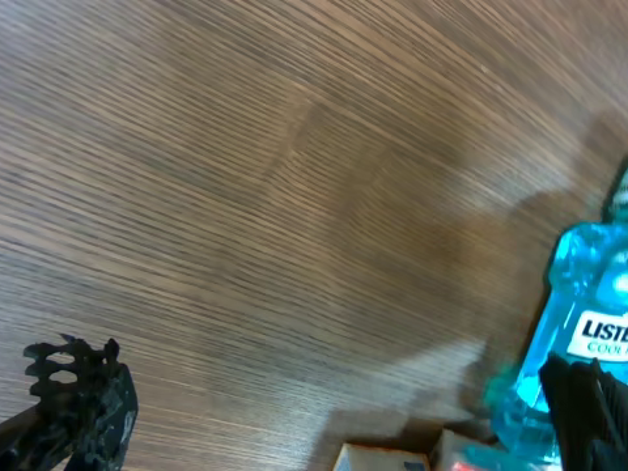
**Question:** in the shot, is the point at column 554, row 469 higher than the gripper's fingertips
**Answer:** no

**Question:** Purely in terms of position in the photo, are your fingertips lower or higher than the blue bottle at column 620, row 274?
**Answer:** lower

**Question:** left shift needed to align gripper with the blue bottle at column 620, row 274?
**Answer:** no

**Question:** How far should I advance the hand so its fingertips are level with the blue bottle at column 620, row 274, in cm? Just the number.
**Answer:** 9.8

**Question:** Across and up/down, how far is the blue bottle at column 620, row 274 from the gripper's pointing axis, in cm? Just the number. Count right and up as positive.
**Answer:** [12.7, -3.0]

